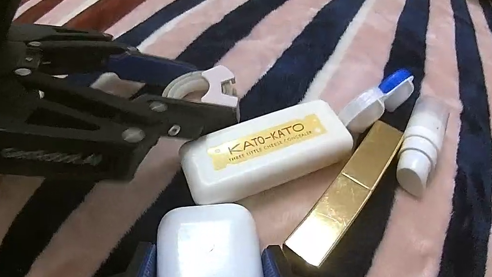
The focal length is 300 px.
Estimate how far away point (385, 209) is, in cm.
12.2
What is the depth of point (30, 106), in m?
0.09
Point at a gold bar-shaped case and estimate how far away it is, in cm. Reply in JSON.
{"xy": [348, 193], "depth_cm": 11.7}
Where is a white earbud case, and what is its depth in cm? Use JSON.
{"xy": [209, 272], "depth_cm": 10.5}
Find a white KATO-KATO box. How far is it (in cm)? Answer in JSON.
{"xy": [271, 149], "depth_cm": 13.2}
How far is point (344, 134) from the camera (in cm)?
13.1
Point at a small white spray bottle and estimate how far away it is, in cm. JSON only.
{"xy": [422, 149], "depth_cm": 11.6}
